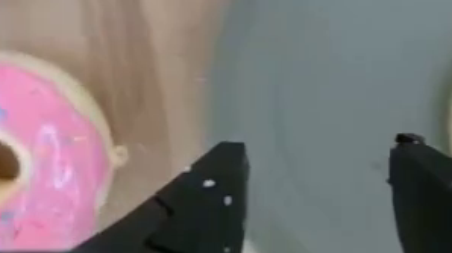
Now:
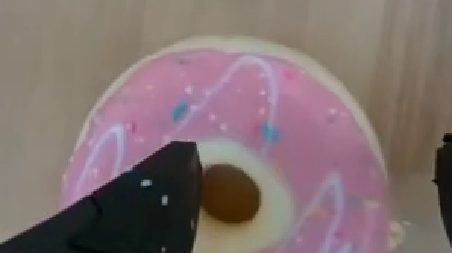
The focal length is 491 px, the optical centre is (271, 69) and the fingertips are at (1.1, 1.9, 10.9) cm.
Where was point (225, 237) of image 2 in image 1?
out of view
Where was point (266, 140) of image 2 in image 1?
out of view
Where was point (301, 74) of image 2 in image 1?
[8, 68]
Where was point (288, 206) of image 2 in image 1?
[26, 154]
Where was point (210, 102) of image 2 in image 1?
out of view
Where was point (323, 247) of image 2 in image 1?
[55, 173]
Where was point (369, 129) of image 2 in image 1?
[78, 89]
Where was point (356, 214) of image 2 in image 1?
[69, 147]
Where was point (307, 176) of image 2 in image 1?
[29, 131]
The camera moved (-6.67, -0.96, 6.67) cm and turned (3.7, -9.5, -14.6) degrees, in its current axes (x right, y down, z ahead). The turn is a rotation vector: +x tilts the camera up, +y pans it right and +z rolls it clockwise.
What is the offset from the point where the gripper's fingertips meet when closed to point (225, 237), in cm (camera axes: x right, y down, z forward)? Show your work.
Match in image 1: out of view, so can't triangulate
Depth by eye ≈ 12.1 cm
Right of the camera = (x - centre x) × depth / focal length = (225 - 271) × 12.1 / 491 = -1.1 cm
Down from the camera = (y - centre y) × depth / focal length = (237 - 69) × 12.1 / 491 = 4.1 cm
Offset = (right, down, depth) - fingertips = (-1.1, 4.1, 12.1) - (1.1, 1.9, 10.9) = (-2.2, 2.2, 1.2) cm
Between the fingers? no
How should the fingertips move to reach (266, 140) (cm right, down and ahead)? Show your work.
Match in image 1: out of view, so can't triangulate
Depth by eye ≈ 11.2 cm
Right of the camera = (x - centre x) × depth / focal length = (266 - 271) × 11.2 / 491 = -0.1 cm
Down from the camera = (y - centre y) × depth / focal length = (140 - 69) × 11.2 / 491 = 1.6 cm
Offset = (right, down, depth) - fingertips = (-0.1, 1.6, 11.2) - (1.1, 1.9, 10.9) = (-1.2, -0.3, 0.3) cm
Between the fingers? yes
